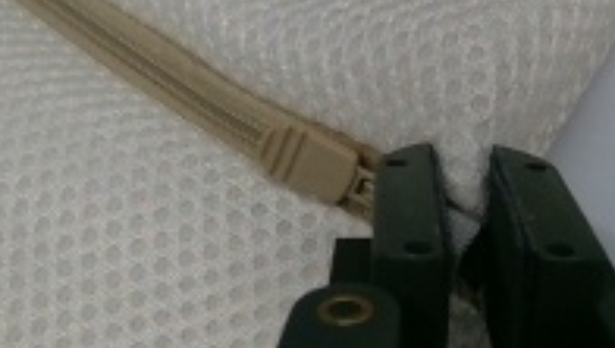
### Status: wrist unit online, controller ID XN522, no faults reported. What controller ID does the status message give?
XN522

### How much is the distance from the zipper slider at (305, 161) to the spot at (484, 51)? I need it in mm.
36

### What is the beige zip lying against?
The beige zip runs across white mesh fabric.

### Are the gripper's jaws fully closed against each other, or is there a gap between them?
There is a gap between the two dark jaws.

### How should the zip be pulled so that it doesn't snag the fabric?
Gently, along its track

### Compute the depth of the zipper slider at (305, 161) in camera coordinates. I need it in mm.
120

### Is the spot at (484, 51) out past 300 millimetres from the camera? Reply YES or NO.
NO.

### Quick one: depth of the spot at (136, 230)? I need it in mm.
129

